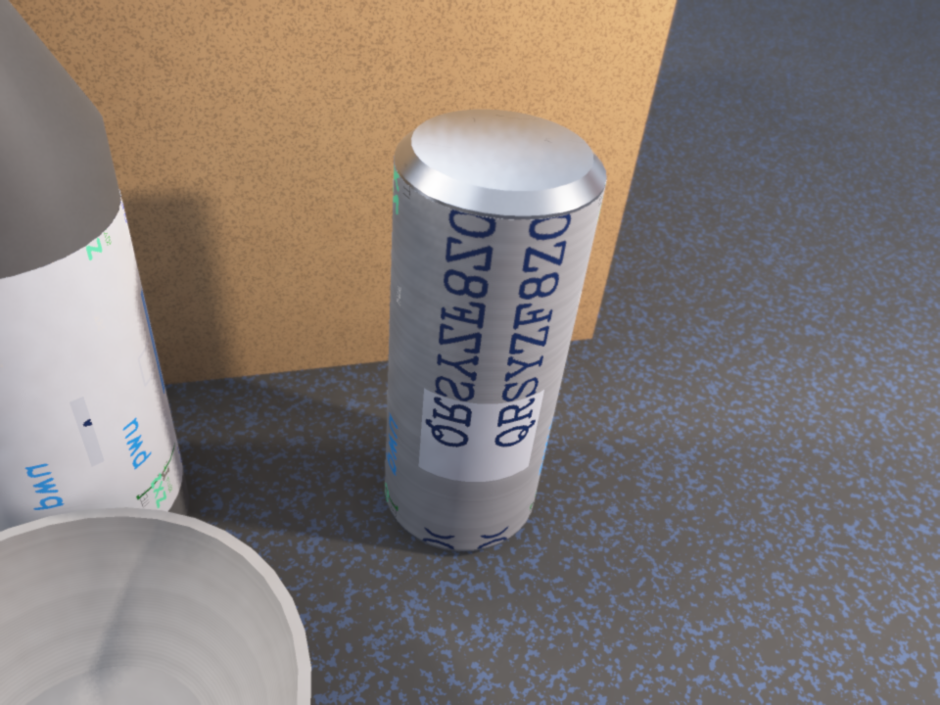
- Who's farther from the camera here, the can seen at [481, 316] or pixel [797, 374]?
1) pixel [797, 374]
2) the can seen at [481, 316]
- 1
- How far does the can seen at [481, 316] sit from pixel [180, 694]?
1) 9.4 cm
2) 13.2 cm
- 2
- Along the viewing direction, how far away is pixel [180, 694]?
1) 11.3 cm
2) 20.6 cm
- 2
